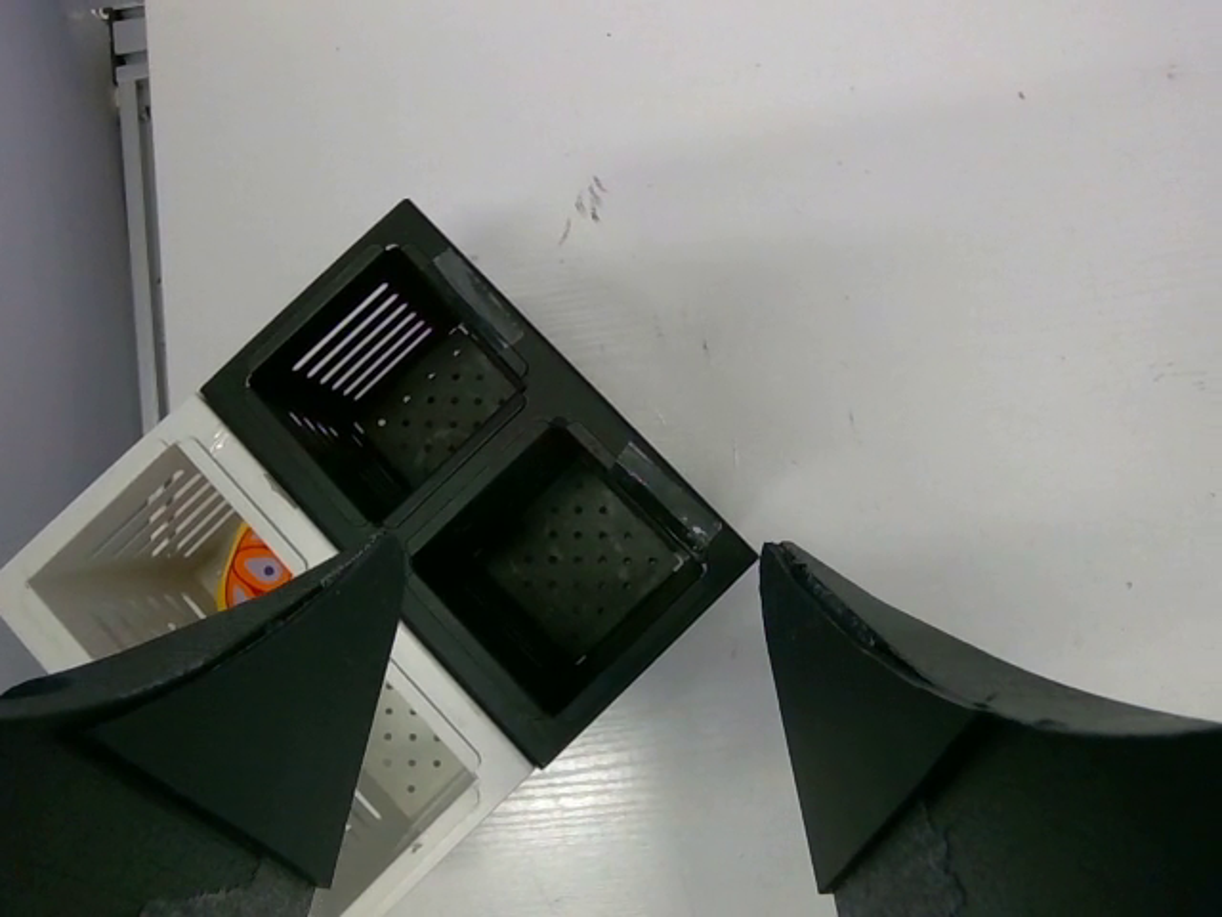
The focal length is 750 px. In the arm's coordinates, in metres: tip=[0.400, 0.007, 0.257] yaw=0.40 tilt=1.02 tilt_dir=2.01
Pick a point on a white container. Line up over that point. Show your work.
White container: pixel (125, 572)
Going straight down, the gripper lands at: (622, 561)
Error right in the image ≈ -0.212 m
Error up in the image ≈ -0.009 m
Image right, in the arm's axes = (cos(yaw), sin(yaw)) = (cos(0.40), sin(0.40)) = (0.921, 0.389)
Image up, in the arm's axes = (-sin(yaw), cos(yaw)) = (-0.389, 0.921)
Move = error right · image right + error up · image up = -0.212 · (0.921, 0.389) + (-0.009) · (-0.389, 0.921) = (-0.192, -0.091) m
Goal = tip + move = (0.400, 0.007) + (-0.192, -0.091) = (0.208, -0.084) m
Distance to move = √((-0.192)² + (-0.091)²) = 0.212 m
Lined up already (within 0.02 m)? 0.212 ≥ 0.02, so no
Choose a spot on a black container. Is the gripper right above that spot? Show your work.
Black container: pixel (401, 400)
Going straight down, the gripper lands at: (622, 561)
Error right in the image ≈ -0.113 m
Error up in the image ≈ 0.079 m
Image right, in the arm's axes = (cos(yaw), sin(yaw)) = (cos(0.40), sin(0.40)) = (0.921, 0.389)
Image up, in the arm's axes = (-sin(yaw), cos(yaw)) = (-0.389, 0.921)
Move = error right · image right + error up · image up = -0.113 · (0.921, 0.389) + 0.079 · (-0.389, 0.921) = (-0.135, 0.029) m
Goal = tip + move = (0.400, 0.007) + (-0.135, 0.029) = (0.265, 0.036) m
Distance to move = √((-0.135)² + 0.029²) = 0.138 m
Lined up (within 0.02 m)? 0.138 ≥ 0.02, so no
